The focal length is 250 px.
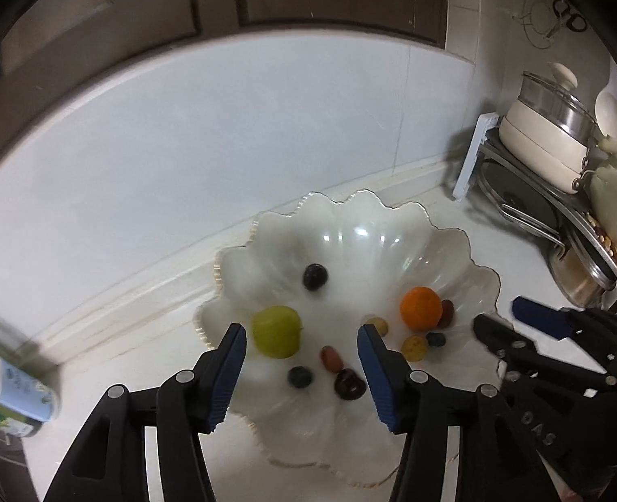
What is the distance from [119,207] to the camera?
0.17m

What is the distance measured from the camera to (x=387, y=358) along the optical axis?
86 millimetres

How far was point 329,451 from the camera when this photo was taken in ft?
0.45

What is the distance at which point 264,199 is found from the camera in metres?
0.27

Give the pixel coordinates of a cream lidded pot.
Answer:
(548, 123)

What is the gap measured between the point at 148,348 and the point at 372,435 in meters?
0.26

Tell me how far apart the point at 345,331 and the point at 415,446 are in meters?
0.20

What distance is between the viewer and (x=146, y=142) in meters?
0.15

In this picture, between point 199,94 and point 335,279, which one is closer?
point 199,94

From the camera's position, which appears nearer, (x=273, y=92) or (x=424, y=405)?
(x=424, y=405)

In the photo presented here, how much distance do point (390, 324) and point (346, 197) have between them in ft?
0.54

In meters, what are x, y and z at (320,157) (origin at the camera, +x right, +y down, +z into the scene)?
(0.013, -0.104, 0.264)

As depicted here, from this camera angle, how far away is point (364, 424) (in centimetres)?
17.4

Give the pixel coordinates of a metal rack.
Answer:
(539, 184)

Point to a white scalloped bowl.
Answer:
[385,233]

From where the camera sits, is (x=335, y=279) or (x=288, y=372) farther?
(x=335, y=279)

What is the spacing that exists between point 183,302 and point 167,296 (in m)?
0.02

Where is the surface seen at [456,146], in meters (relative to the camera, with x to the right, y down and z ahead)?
(0.284, -0.204, 0.389)

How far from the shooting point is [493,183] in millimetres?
390

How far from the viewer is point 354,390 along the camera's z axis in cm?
18.4
